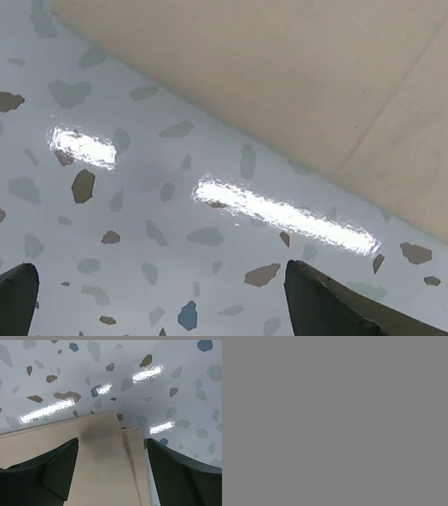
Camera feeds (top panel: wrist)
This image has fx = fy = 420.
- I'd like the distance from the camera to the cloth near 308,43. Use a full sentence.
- From the lens, the cloth near 308,43 is about 21.2 cm away.
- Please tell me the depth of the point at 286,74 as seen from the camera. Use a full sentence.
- In this image, the depth of the point at 286,74 is roughly 21.6 cm.
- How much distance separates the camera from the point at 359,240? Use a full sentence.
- From the viewpoint of this photo, the point at 359,240 is 24.4 cm away.
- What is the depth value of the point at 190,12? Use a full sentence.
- Relative to the camera, the point at 190,12 sits at a depth of 20.5 cm.
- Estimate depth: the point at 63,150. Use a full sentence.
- The camera sees the point at 63,150 at a depth of 22.0 cm.
